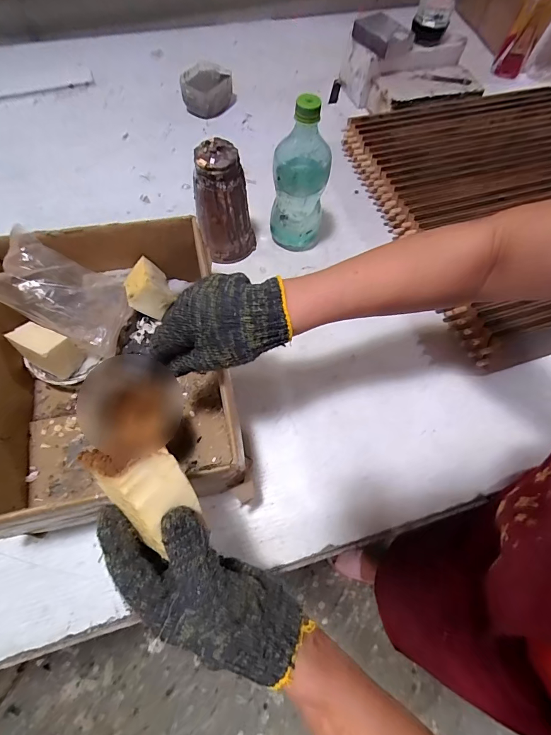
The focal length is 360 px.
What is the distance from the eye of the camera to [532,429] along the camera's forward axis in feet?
1.532

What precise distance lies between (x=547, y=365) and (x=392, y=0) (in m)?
1.140

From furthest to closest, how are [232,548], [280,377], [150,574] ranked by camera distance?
[280,377], [232,548], [150,574]

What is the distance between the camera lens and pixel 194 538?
23.8cm

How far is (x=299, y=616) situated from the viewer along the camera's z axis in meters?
0.262

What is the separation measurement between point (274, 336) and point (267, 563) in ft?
0.860

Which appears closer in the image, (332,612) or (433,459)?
(433,459)

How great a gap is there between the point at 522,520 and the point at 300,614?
0.628ft

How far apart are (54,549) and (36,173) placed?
0.620 m

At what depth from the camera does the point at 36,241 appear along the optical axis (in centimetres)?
41.3

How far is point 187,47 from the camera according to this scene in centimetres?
84.5

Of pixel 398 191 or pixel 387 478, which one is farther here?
pixel 398 191

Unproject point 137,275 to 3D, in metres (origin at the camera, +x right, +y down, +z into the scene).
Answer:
(-0.172, -0.115, 0.449)

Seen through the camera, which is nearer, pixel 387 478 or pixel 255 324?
pixel 255 324

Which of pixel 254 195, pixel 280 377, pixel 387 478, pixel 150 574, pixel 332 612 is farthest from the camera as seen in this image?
pixel 332 612

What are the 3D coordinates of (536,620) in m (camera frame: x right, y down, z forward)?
(0.164, 0.159, 0.225)

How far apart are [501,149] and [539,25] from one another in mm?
437

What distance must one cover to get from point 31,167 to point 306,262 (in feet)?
1.715

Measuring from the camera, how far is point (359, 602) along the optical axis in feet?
3.661

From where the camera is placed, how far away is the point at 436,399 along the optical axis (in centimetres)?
48.1

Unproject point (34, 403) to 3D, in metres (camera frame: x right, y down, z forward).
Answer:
(-0.304, 0.045, 0.453)

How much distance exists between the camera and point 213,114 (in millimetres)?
726

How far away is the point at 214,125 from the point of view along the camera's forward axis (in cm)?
71.3
